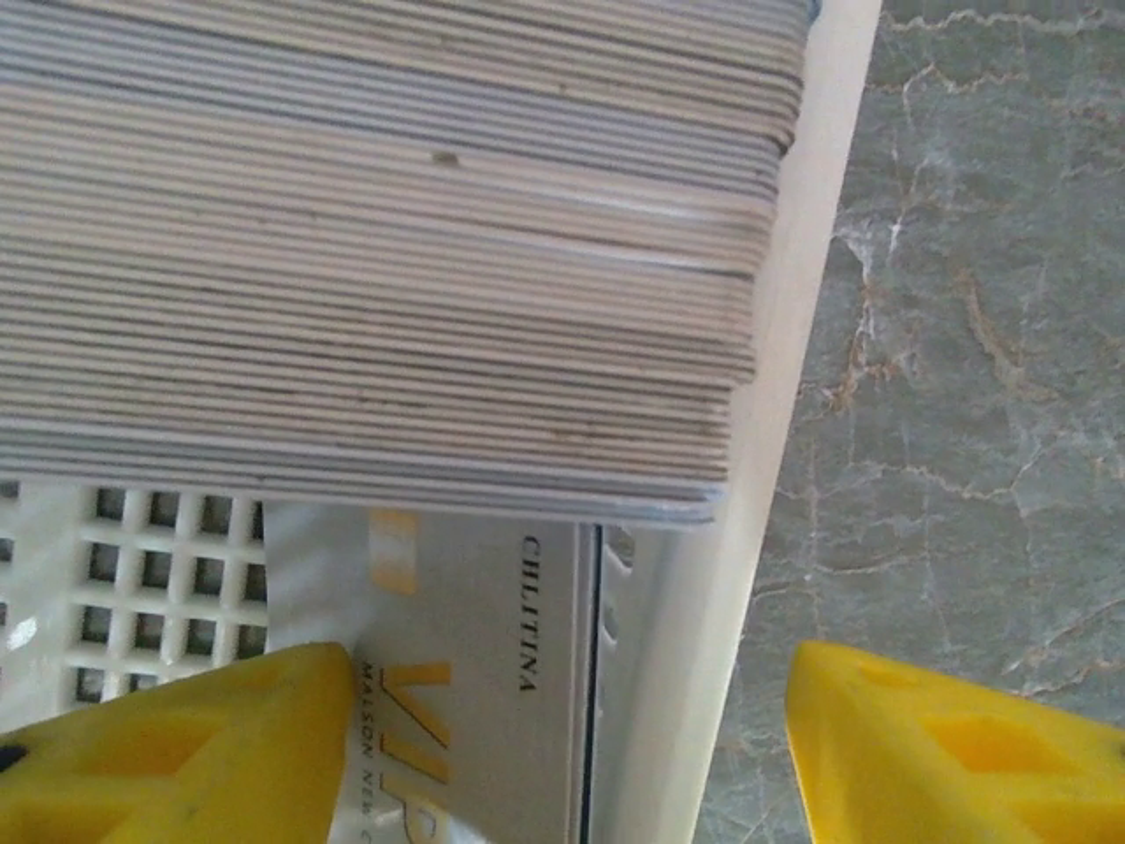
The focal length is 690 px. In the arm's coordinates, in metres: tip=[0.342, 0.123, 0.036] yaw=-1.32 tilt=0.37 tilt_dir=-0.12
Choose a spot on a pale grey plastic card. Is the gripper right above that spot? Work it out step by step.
Pale grey plastic card: at (475, 704)
Where the gripper would land: (572, 674)
Gap right in the image: about -0.013 m
Gap up in the image: about 0.001 m
Image right, in the arm's axes = (cos(yaw), sin(yaw)) = (cos(-1.32), sin(-1.32)) = (0.248, -0.969)
Image up, in the arm's axes = (-sin(yaw), cos(yaw)) = (0.969, 0.248)
Move = gap right * image right + gap up * image up = -0.013 * (0.248, -0.969) + 0.001 * (0.969, 0.248) = (-0.002, 0.013) m
New position = tip + move = (0.342, 0.123) + (-0.002, 0.013) = (0.340, 0.136) m
Length of the move = sqrt((-0.002)^2 + 0.013^2) = 0.013 m
Lined up (within 0.02 m)? 0.013 < 0.02, so yes
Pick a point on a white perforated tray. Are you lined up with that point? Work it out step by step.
White perforated tray: at (106, 561)
Where the gripper would land: (572, 674)
Gap right in the image: about -0.067 m
Gap up in the image: about 0.013 m
Image right, in the arm's axes = (cos(yaw), sin(yaw)) = (cos(-1.32), sin(-1.32)) = (0.248, -0.969)
Image up, in the arm's axes = (-sin(yaw), cos(yaw)) = (0.969, 0.248)
Move = gap right * image right + gap up * image up = -0.067 * (0.248, -0.969) + 0.013 * (0.969, 0.248) = (-0.004, 0.068) m
New position = tip + move = (0.342, 0.123) + (-0.004, 0.068) = (0.338, 0.191) m
Length of the move = sqrt((-0.004)^2 + 0.068^2) = 0.068 m
Lined up (within 0.02 m)? 0.068 >= 0.02, so no
